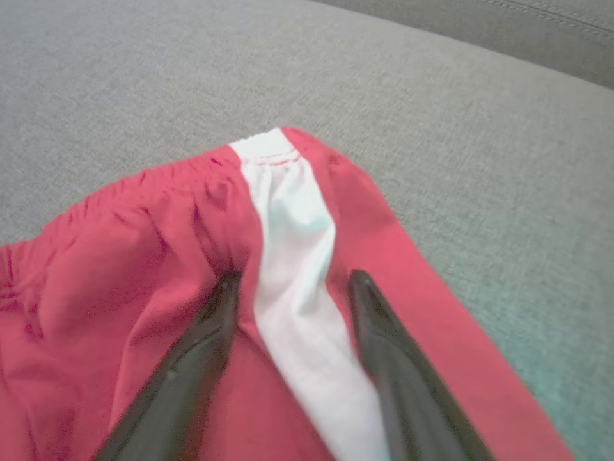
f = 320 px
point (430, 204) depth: 5.3 in
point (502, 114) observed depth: 6.5 in
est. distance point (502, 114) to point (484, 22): 9.0 in
